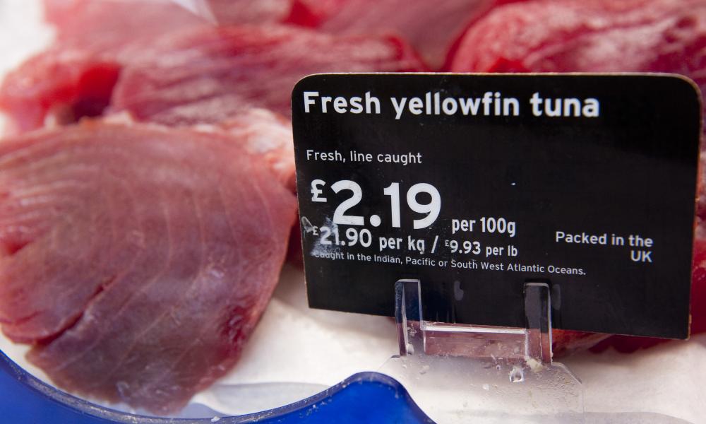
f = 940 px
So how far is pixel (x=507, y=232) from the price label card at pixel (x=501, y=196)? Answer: about 1.0 cm
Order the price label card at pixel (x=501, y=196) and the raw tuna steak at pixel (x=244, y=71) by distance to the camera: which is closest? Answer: the price label card
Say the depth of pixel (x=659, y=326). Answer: about 24.7 cm
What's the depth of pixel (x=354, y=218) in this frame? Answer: about 26.1 cm
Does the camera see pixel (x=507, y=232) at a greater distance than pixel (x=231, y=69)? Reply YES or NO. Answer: NO
